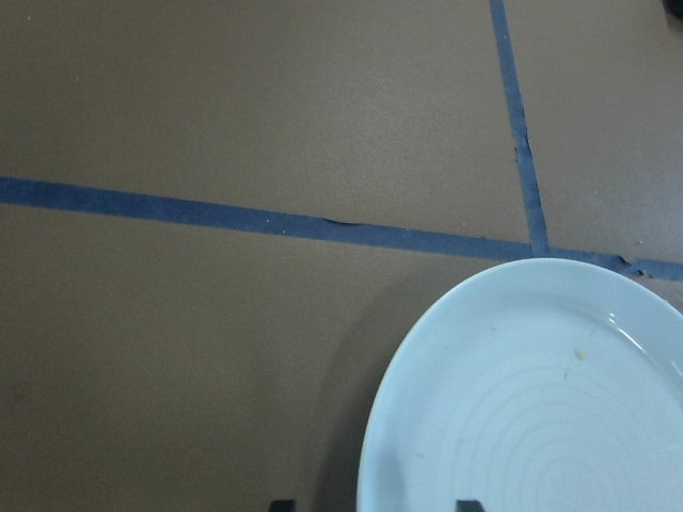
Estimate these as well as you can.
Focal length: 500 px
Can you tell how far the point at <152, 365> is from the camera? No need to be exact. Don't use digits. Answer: One hundred sixty-two millimetres.
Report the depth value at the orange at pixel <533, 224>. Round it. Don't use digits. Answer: Orange not visible.
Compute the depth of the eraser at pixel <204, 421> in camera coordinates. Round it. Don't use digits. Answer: Not in this picture.
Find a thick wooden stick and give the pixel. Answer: Not in view.
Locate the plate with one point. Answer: <535, 405>
